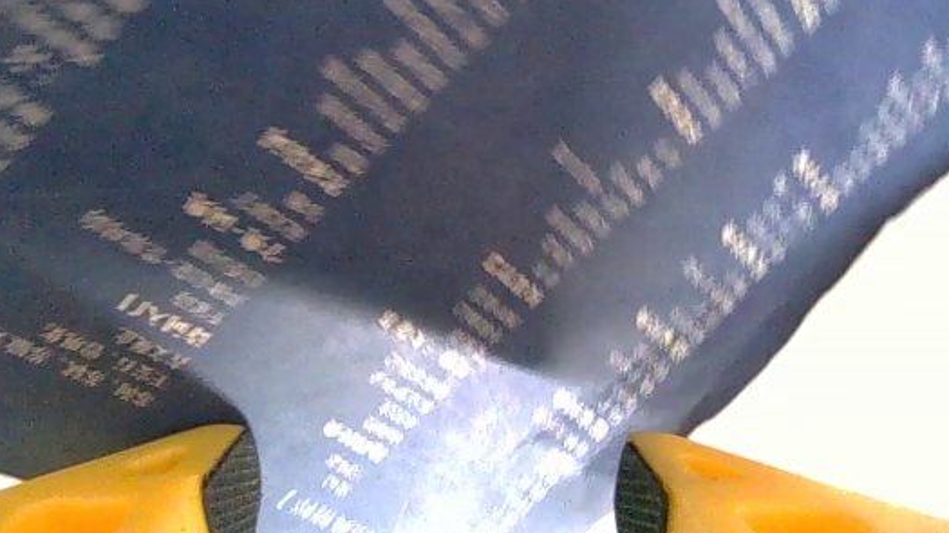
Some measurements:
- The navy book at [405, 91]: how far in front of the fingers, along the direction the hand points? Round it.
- 0.01 m
